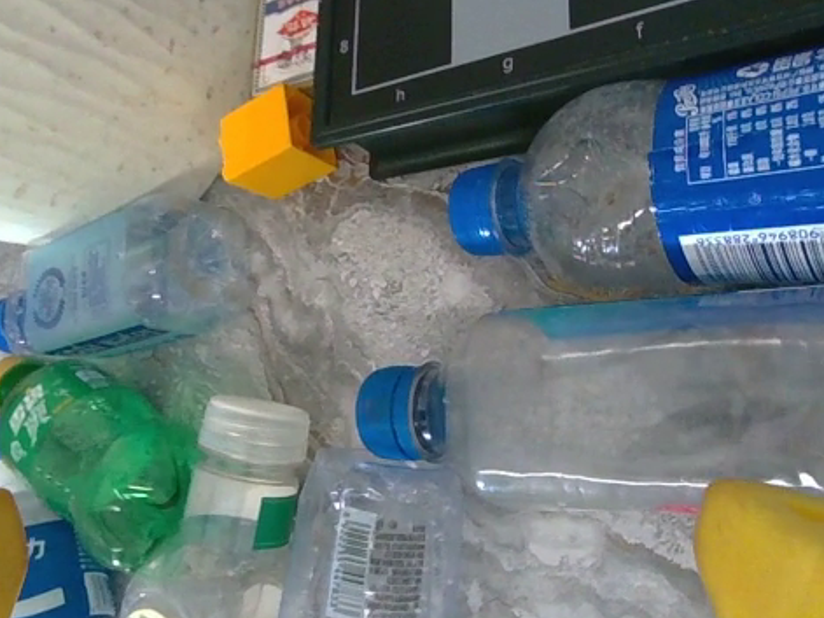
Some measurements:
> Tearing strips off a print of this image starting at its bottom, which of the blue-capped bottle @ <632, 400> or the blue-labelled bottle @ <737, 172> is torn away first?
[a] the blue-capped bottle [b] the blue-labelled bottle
a
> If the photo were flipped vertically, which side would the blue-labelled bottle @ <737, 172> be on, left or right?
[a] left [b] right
b
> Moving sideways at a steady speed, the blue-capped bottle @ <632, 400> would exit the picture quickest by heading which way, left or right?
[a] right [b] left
a
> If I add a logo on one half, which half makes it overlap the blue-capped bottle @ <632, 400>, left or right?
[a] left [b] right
b
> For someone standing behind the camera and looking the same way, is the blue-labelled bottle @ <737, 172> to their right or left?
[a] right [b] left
a
